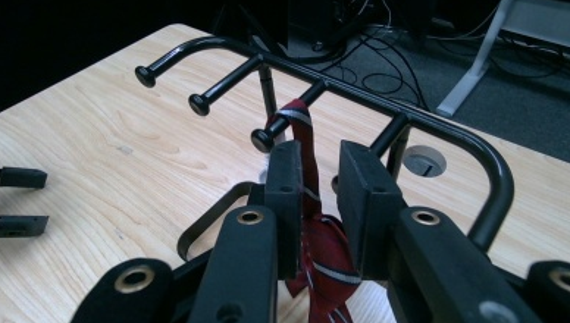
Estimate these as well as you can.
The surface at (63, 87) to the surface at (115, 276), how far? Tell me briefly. Roughly 58.1 cm.
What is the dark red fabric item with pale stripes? It appears to be a striped necktie.
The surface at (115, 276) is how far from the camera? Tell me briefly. It's 5.9 cm away.
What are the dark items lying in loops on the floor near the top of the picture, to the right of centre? They are black cables.
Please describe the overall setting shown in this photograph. The photograph shows an indoor workspace with a light wood-patterned tabletop occupying most of the view. Beyond the table, there is a dark carpeted floor and part of a pale furniture leg. The upper left of the background is very dark.
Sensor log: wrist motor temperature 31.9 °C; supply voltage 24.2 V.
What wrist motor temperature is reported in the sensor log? The reported wrist motor temperature is 31.9 °C.
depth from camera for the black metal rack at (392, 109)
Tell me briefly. Depth: 14.5 cm.
